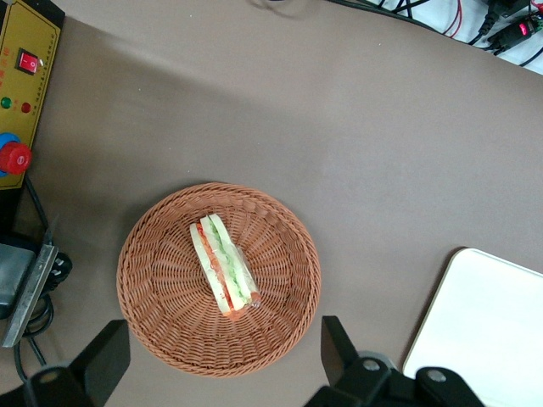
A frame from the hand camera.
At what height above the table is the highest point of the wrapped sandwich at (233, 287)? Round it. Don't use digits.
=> five inches
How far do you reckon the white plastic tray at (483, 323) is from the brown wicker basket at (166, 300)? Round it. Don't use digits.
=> twenty-one inches
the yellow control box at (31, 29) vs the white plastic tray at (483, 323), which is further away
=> the white plastic tray
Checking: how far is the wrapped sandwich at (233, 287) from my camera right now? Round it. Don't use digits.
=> sixteen inches
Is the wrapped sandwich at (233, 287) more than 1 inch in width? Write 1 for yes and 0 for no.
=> 1
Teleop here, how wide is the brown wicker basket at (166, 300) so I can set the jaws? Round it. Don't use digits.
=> eleven inches
